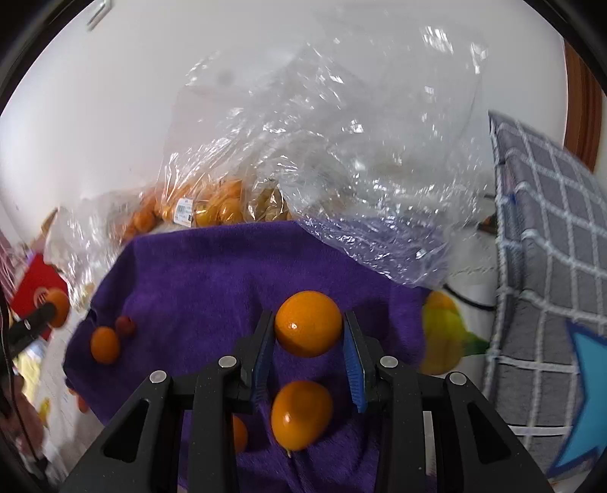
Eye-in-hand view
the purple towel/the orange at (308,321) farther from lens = the purple towel
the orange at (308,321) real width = 3.3 centimeters
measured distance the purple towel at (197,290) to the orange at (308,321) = 15.4 centimeters
